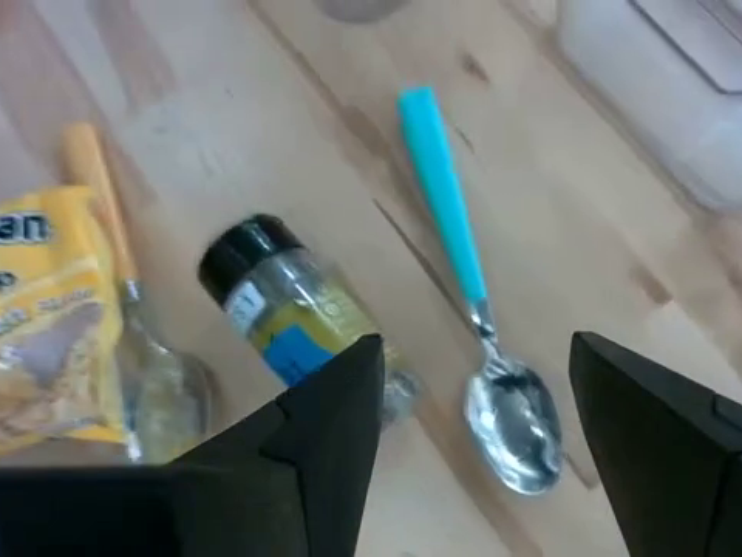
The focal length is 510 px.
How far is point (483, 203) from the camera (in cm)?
25.0
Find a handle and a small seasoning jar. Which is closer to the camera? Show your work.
Handle: at (424, 130), depth ≈ 24.5 cm
Small seasoning jar: at (297, 316), depth ≈ 19.6 cm
Comparison: 19.6 < 24.5
Answer: small seasoning jar
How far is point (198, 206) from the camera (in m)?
0.253
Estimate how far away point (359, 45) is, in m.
0.270
